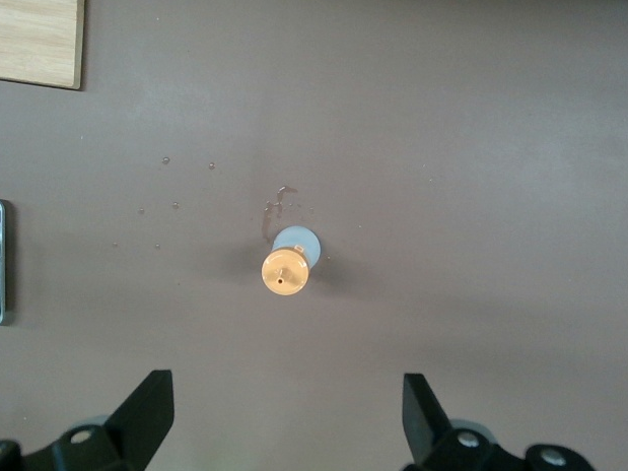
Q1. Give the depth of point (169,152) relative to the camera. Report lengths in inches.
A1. 23.1 in

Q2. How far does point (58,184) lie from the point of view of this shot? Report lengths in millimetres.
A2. 600 mm

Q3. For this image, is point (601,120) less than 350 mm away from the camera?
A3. No

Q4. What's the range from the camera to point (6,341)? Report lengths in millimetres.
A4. 640 mm

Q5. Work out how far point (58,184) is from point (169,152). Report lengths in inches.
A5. 7.2 in

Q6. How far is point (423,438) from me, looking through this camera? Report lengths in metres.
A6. 0.120 m

